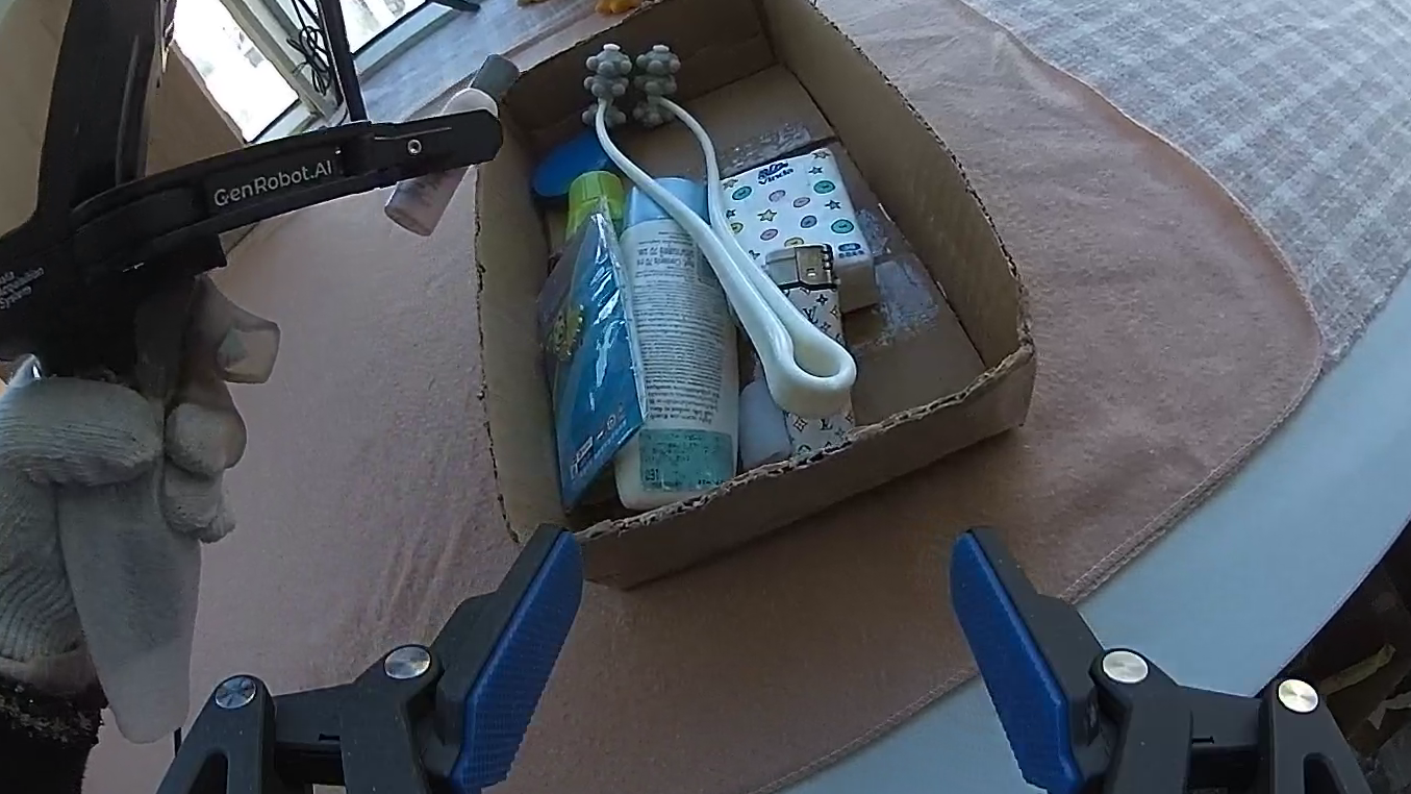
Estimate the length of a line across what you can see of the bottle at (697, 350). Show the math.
Actual span ≈ 3.6 cm
Endpoints: (637, 349), (737, 351)
Span in the image = sqrt((737 - 637)^2 + (351 - 349)^2) = 100 px
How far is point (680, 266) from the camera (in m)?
0.237
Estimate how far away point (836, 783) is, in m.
0.177
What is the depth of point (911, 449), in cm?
17.9
